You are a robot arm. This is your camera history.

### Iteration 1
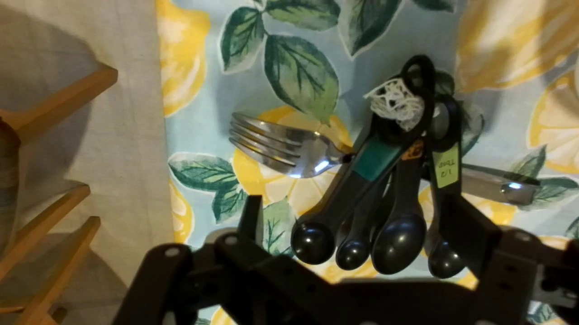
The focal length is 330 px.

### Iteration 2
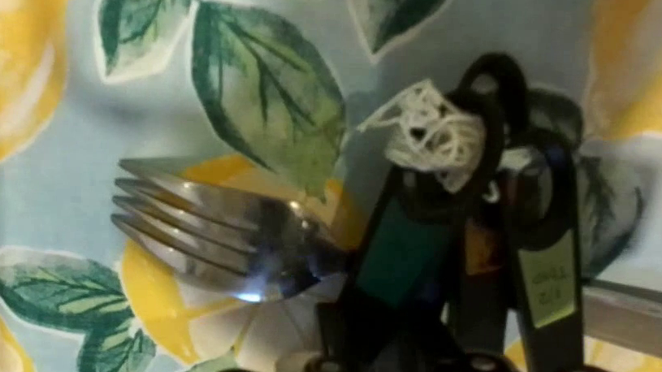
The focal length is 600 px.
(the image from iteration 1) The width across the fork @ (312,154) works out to 3 centimetres.
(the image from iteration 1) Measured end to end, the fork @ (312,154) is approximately 7 centimetres.
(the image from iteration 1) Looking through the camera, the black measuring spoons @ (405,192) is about 20 centimetres away.
